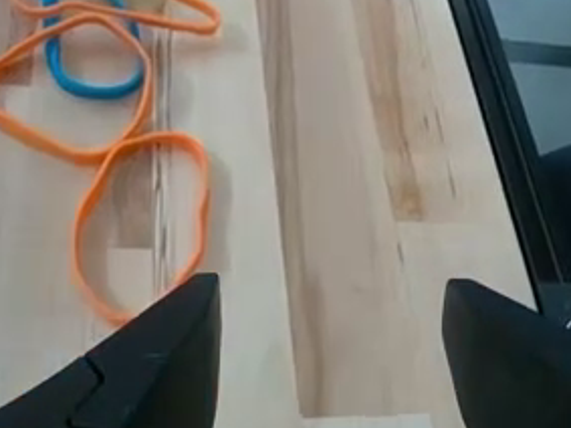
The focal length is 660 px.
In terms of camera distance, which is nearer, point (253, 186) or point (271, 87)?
point (253, 186)

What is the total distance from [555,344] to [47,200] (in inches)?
6.94

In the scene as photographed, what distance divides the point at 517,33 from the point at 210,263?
1562 mm

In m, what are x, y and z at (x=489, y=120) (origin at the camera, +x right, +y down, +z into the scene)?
(0.087, -0.040, 0.280)

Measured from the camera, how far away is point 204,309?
9.2cm

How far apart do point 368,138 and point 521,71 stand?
1408mm

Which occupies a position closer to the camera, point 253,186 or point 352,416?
point 352,416

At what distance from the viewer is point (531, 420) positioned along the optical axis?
0.255 ft

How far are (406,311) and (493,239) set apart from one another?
5.1 cm

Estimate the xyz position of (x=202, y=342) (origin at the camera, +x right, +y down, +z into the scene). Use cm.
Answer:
(-1.1, 1.8, 9.0)

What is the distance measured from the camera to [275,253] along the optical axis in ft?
0.741

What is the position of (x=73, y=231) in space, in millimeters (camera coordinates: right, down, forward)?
(-68, 5, 208)

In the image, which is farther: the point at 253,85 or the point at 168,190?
the point at 253,85

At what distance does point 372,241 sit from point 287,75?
0.077m

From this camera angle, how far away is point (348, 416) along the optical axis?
8.09 inches

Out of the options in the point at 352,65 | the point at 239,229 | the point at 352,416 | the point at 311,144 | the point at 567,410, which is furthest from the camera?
the point at 352,65

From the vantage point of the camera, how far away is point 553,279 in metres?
0.248

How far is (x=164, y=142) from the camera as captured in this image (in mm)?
235

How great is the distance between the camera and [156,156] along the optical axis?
0.232m

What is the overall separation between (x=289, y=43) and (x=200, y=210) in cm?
9.1

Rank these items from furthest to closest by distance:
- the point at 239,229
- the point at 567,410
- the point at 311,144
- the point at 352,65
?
the point at 352,65, the point at 311,144, the point at 239,229, the point at 567,410

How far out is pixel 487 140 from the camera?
0.898 ft

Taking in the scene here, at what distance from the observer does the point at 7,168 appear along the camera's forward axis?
216 millimetres
